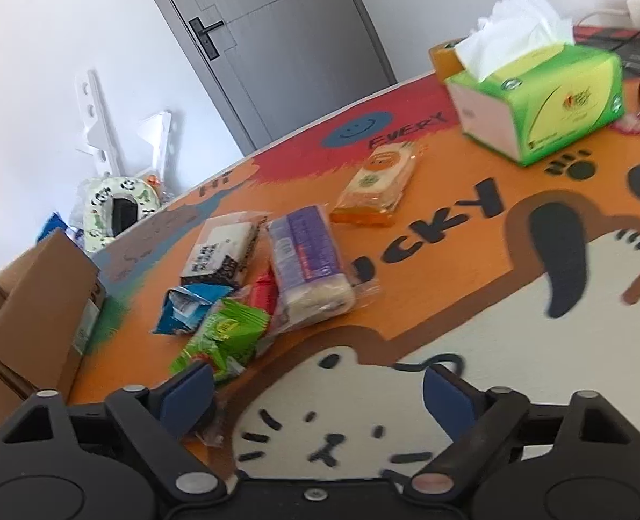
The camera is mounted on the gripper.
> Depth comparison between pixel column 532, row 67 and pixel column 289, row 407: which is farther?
pixel column 532, row 67
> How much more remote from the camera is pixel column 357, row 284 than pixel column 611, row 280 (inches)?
2.4
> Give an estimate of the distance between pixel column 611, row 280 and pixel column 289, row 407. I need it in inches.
7.1
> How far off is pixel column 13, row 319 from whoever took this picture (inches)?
10.3
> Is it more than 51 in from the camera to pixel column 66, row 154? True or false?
true
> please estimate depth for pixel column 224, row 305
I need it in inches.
8.6
